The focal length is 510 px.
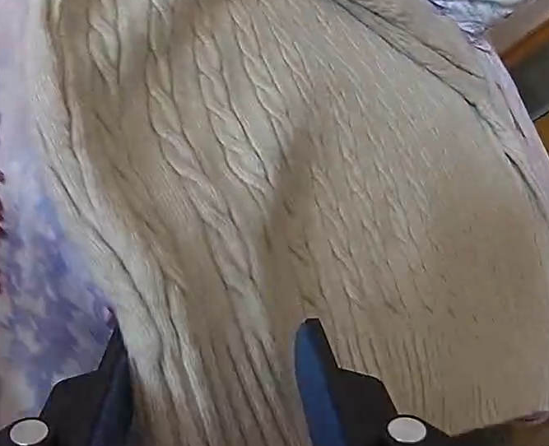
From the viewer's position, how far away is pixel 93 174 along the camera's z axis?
124mm

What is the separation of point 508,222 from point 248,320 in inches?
11.87

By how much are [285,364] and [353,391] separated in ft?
0.17

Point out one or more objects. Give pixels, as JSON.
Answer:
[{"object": "cream cable-knit sweater", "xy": [264, 135]}]

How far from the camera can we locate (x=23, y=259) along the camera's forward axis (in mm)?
111

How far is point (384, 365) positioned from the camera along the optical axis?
18.8cm

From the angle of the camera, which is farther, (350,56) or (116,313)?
(350,56)

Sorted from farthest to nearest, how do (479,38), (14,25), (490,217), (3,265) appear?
1. (479,38)
2. (490,217)
3. (14,25)
4. (3,265)

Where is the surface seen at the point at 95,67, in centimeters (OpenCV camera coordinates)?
(-5.5, -4.8, 14.4)

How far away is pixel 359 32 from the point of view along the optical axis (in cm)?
33.8

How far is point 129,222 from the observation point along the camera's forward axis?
0.406 feet

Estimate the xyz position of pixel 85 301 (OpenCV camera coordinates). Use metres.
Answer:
(-0.046, 0.020, 0.118)

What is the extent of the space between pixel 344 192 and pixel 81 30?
128mm

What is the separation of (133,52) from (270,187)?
0.221ft

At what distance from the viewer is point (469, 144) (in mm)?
386

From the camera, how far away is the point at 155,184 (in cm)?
14.4

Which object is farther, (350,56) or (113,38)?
(350,56)

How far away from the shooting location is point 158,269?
12.1 cm
